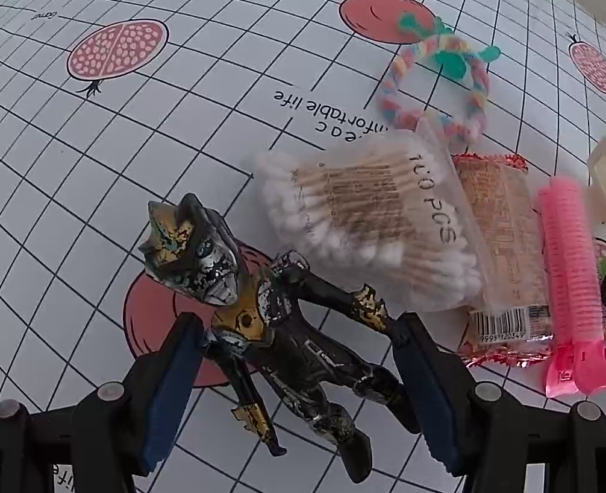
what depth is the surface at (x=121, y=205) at around 15.8cm
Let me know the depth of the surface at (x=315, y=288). around 10.7cm
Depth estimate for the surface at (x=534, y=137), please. around 18.6cm
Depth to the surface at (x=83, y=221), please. around 15.5cm
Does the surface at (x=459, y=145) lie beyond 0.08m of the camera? yes
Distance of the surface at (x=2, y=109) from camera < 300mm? yes
